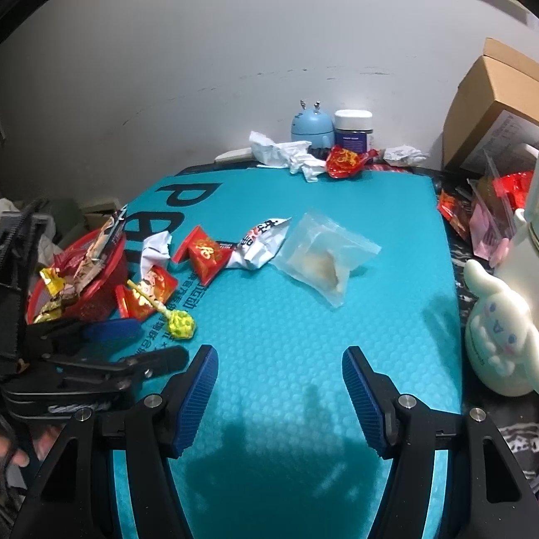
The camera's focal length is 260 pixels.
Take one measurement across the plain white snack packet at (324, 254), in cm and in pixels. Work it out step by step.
Physical size ≈ 6.7 cm
Edge pixels: (291, 232), (350, 272)
Size in pixels = sqrt((350 - 291)^2 + (272 - 232)^2) = 71 px
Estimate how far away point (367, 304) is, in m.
0.21
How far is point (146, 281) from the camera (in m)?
0.24
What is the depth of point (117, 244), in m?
0.24
